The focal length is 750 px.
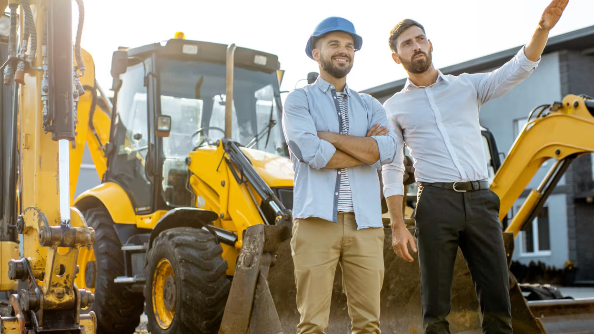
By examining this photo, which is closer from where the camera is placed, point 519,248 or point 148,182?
point 148,182

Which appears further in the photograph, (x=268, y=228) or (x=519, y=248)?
(x=519, y=248)

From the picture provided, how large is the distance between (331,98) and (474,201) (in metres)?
0.86

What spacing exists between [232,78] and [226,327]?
2398mm

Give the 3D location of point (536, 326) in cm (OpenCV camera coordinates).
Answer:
(192, 127, 613)

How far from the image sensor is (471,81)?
3.96 m

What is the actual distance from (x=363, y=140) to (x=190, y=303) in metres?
2.60

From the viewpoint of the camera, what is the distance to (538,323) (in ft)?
20.2

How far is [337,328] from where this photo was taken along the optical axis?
5.55 metres

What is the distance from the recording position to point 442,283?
367 centimetres

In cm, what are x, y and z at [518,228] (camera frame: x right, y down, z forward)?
(253, 71, 869)

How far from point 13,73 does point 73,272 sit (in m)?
1.03

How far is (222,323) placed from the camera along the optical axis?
5265mm

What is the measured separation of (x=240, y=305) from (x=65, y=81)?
242 cm

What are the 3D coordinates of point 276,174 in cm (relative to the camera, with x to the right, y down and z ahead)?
(-17, 6, 631)

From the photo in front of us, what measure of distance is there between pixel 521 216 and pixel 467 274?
2.69 metres

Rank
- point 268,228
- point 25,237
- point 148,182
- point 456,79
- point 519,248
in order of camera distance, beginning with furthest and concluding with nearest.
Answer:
point 519,248
point 148,182
point 268,228
point 456,79
point 25,237

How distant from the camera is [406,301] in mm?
5926

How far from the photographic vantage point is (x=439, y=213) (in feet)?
12.0

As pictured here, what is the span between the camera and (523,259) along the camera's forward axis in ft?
74.6

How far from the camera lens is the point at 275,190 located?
20.2 ft

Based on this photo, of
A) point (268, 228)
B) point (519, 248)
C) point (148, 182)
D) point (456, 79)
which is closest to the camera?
point (456, 79)

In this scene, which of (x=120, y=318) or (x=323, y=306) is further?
(x=120, y=318)
